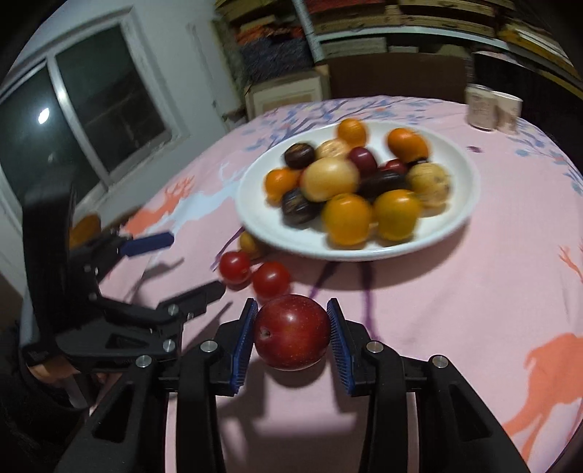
> Estimate depth: the small yellow fruit located at (247, 243).
7.6 inches
> What's the distance from my viewpoint to the red plum located at (291, 336)?
3.7 inches
> Let me know the depth of the white plate located at (463, 215).
5.0 inches
> Is point (331, 93) farther from the camera than point (250, 90), or is it the other way around?
Point (250, 90)
> Camera distance of point (176, 87)?
39.5 inches
